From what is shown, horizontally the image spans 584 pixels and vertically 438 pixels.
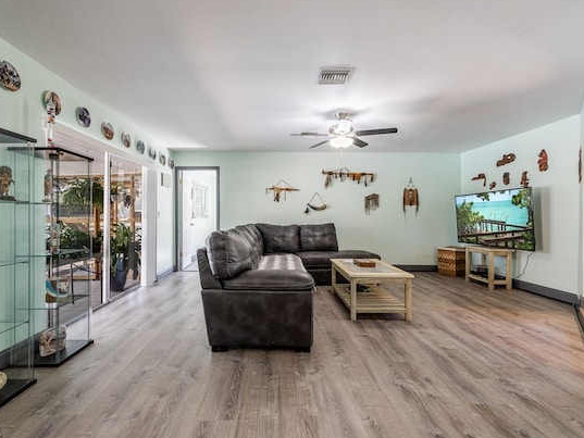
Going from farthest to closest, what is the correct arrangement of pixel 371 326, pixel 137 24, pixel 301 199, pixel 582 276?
pixel 301 199, pixel 582 276, pixel 371 326, pixel 137 24

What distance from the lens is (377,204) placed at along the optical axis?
242 inches

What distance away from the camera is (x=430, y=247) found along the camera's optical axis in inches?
245

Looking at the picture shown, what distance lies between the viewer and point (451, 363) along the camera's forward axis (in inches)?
92.7

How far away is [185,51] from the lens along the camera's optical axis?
2.24 metres

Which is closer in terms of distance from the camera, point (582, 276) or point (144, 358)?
point (144, 358)

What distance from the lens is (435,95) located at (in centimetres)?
321

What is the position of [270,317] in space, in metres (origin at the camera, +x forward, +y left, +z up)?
(2.46, 0.19, -0.81)

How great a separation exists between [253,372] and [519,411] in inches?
63.0

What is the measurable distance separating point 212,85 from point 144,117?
152 centimetres

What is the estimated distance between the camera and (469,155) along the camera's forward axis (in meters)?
6.02

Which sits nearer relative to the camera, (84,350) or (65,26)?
(65,26)

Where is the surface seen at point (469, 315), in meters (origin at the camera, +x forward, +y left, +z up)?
(3.49, -1.95, -1.07)

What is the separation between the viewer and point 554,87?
3.12 m

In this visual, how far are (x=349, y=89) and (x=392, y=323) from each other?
2.43 m

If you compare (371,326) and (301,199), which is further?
(301,199)

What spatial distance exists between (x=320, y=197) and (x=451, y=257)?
262 cm

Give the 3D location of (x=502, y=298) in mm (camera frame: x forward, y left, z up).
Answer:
(4283, -2844, -1075)

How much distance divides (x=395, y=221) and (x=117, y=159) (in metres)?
5.03

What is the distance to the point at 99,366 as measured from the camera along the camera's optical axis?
2167 millimetres

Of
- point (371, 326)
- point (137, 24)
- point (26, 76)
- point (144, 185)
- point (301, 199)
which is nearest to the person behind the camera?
point (137, 24)

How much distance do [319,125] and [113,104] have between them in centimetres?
256

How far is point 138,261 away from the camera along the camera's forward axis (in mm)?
4676
